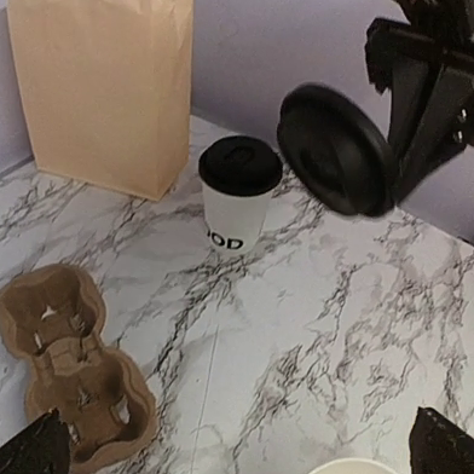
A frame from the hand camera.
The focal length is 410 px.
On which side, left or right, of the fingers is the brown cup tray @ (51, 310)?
left
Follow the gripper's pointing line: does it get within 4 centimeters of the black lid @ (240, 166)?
Yes.
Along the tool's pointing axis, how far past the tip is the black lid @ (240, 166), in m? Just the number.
0.342
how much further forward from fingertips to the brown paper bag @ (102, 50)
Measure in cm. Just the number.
39.0
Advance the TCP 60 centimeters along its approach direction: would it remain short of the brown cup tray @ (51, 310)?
No.
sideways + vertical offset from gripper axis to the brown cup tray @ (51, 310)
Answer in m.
left 0.195 and down 0.156
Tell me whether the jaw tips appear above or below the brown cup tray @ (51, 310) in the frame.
Below.
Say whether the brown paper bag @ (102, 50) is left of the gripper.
Yes.
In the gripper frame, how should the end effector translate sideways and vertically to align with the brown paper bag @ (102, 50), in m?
left 0.149 and up 0.097
